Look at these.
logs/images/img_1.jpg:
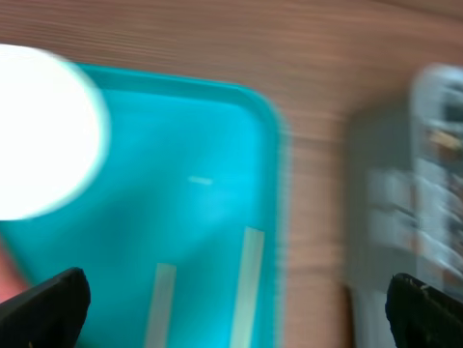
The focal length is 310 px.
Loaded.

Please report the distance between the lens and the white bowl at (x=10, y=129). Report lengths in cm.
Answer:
21.6
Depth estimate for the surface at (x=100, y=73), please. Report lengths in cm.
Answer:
26.4
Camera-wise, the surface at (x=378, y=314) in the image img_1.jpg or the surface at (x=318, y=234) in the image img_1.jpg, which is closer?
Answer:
surface at (x=378, y=314) in the image img_1.jpg
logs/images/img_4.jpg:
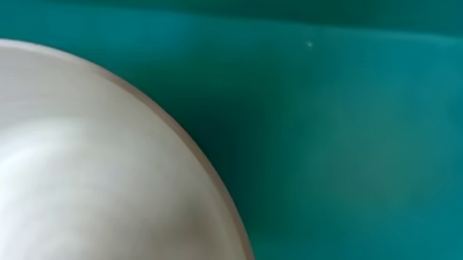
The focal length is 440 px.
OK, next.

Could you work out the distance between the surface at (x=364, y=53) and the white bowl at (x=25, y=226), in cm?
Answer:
10.6
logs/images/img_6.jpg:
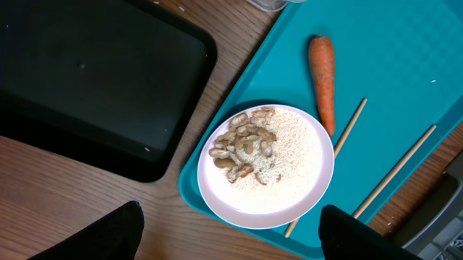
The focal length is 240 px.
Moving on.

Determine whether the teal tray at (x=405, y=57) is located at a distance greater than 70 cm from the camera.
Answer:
No.
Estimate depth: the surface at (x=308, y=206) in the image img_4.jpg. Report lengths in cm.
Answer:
12.9
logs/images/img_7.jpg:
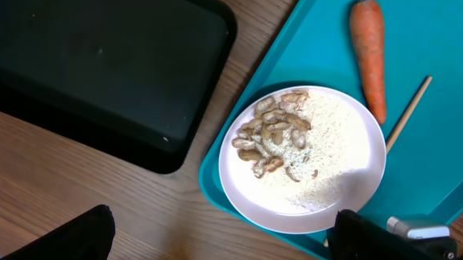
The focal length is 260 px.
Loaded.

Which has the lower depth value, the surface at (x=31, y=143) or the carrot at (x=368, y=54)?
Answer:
carrot at (x=368, y=54)
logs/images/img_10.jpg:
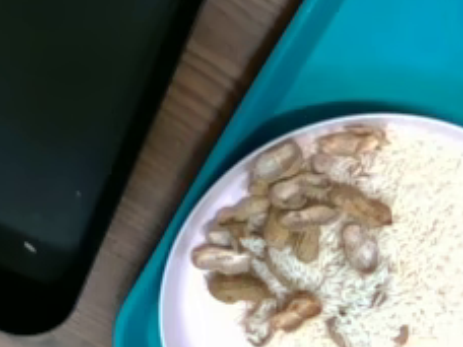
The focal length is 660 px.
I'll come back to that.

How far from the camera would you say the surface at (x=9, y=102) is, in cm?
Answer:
28.7
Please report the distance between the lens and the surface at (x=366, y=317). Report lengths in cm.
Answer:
30.3
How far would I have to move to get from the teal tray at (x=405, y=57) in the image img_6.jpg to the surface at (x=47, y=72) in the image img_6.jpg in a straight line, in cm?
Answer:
43.6
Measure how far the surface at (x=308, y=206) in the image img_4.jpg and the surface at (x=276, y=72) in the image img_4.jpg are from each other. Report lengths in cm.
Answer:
4.1
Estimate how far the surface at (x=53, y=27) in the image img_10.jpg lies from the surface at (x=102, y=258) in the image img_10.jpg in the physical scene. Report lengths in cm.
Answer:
10.8
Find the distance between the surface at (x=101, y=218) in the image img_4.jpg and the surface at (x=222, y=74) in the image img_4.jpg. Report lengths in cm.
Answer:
5.4
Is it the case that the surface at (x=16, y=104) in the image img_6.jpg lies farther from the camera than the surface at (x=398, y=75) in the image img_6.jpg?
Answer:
No.
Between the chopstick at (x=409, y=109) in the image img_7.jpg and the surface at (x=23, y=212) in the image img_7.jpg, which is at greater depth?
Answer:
surface at (x=23, y=212) in the image img_7.jpg
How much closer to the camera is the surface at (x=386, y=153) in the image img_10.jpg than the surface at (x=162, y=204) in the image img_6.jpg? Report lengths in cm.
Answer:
4.7
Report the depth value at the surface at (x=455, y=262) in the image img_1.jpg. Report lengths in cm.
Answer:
31.6
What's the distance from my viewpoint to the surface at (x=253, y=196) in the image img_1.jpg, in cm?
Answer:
28.6
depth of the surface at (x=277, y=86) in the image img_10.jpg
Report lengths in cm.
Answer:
28.3
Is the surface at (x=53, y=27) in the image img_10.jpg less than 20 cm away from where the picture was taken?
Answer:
No.
